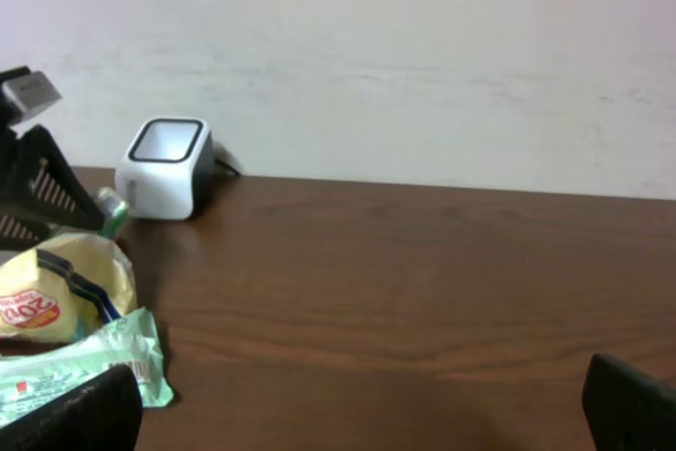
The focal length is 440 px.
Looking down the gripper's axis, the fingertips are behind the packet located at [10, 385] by 4.9 inches.
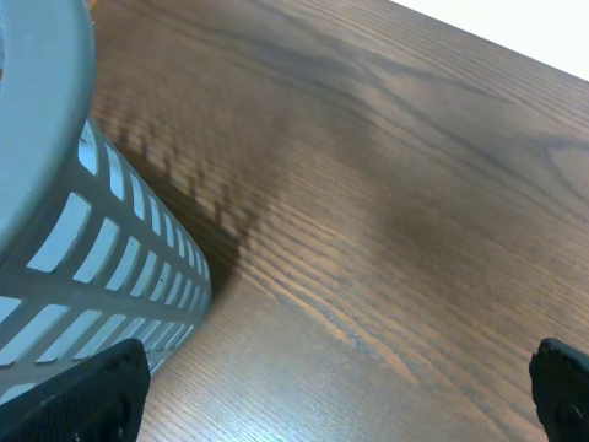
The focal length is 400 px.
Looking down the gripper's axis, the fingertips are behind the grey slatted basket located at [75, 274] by 2.1 inches.
